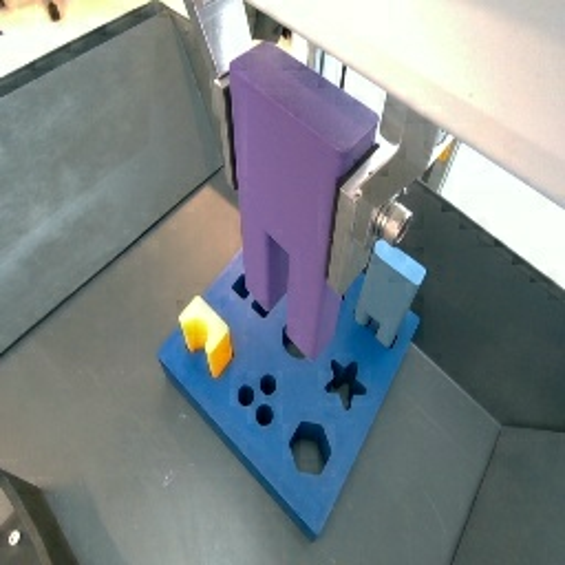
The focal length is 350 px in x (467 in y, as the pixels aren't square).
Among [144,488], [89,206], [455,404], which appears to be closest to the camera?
[144,488]

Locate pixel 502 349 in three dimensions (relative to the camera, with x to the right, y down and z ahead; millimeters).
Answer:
(260, 58, 392)

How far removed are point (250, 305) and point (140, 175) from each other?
0.830 ft

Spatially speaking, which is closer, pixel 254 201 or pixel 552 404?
pixel 254 201

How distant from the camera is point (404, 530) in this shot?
37.2cm

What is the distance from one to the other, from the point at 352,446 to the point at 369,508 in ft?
0.223

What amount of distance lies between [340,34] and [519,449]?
44.5 centimetres

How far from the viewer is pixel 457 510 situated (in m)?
0.382

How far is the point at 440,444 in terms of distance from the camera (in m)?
0.413

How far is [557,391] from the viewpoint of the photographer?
36.4cm

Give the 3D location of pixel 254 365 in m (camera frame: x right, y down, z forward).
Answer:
(-0.024, 0.072, 0.397)

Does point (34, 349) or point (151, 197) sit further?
point (151, 197)

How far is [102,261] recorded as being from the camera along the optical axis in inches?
19.88

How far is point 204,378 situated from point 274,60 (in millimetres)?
312

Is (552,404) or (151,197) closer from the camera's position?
(552,404)

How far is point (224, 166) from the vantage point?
60.8cm

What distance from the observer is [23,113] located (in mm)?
456

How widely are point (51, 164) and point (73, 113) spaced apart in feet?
0.210

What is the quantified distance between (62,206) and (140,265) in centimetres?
11.9

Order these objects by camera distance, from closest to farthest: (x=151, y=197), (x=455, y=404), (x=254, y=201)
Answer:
1. (x=254, y=201)
2. (x=455, y=404)
3. (x=151, y=197)

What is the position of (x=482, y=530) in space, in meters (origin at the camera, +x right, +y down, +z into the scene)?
(0.217, 0.196, 0.358)

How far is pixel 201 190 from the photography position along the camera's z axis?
583 mm

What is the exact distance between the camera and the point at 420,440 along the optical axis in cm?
41.5
